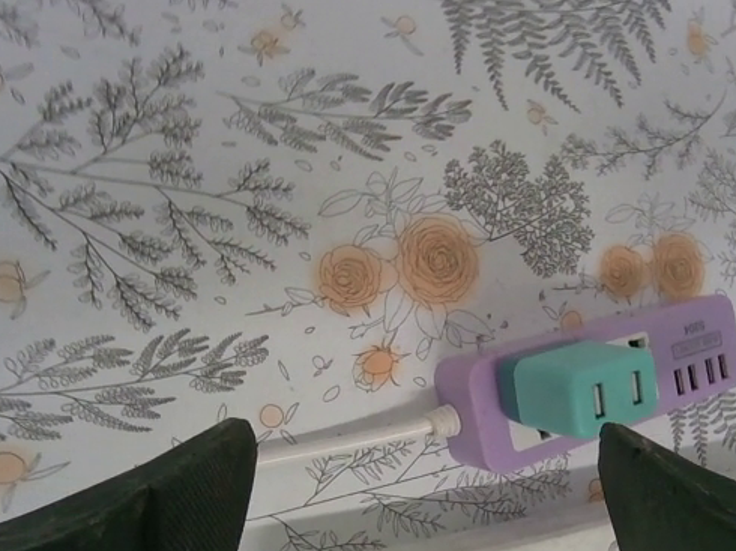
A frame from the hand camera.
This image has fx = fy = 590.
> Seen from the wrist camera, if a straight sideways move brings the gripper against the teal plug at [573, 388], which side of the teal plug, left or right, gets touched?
left
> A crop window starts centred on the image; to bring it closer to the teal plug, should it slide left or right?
right
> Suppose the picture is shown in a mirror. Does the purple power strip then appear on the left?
yes
